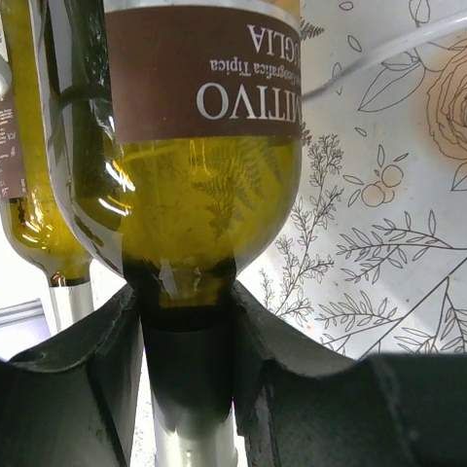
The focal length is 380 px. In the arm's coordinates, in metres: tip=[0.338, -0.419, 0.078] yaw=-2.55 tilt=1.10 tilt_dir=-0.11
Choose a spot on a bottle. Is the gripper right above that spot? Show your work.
Bottle: pixel (37, 231)
Where the gripper would land: (299, 259)
Error right in the image ~ -0.146 m
Error up in the image ~ -0.006 m (as if seen from straight overhead; perspective puts the point's pixel above the landing spot)
Image right, in the arm's axes = (cos(yaw), sin(yaw)) = (cos(-2.55), sin(-2.55)) = (-0.830, -0.558)
Image up, in the arm's axes = (-sin(yaw), cos(yaw)) = (0.558, -0.830)
Move = error right * image right + error up * image up = -0.146 * (-0.830, -0.558) + (-0.006) * (0.558, -0.830) = (0.118, 0.086) m
New position = tip + move = (0.338, -0.419) + (0.118, 0.086) = (0.456, -0.333) m
Length of the move = sqrt(0.118**2 + 0.086**2) = 0.146 m
Lined up (within 0.02 m)? 0.146 >= 0.02, so no
